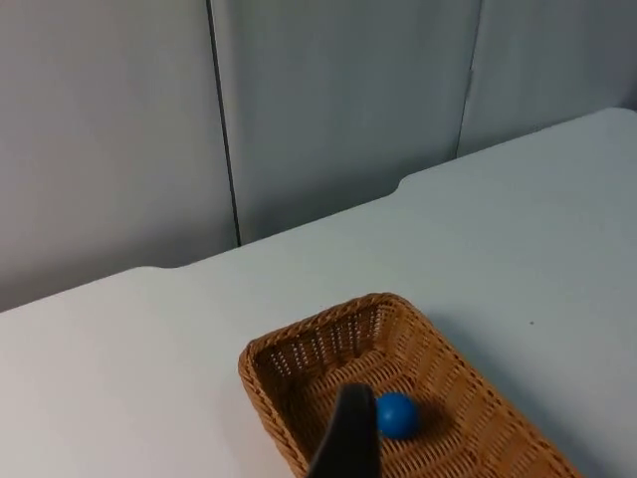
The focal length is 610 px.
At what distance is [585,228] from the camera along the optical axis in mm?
849

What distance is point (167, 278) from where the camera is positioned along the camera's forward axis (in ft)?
2.552

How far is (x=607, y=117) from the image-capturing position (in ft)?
3.625

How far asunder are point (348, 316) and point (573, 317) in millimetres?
277

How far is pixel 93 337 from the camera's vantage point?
0.701 m

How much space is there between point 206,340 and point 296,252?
0.184m

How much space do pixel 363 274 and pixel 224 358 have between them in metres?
0.212

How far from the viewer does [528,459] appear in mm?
521

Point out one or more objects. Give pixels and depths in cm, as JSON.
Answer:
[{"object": "basket", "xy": [453, 403], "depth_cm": 59.1}]

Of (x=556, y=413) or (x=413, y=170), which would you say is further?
(x=413, y=170)

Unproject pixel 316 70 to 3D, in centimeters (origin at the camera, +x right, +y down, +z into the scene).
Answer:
(-0.8, -23.4, 79.7)

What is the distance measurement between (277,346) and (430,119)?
50.8 centimetres

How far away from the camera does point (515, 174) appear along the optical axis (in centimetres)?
96.0

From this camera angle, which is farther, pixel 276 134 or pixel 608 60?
pixel 608 60

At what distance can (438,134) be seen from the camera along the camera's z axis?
3.229 feet

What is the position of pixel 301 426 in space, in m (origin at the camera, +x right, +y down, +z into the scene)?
(-0.020, 0.170, 0.591)

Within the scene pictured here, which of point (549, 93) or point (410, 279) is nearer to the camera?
point (410, 279)

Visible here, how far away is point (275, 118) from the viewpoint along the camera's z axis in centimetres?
80.8
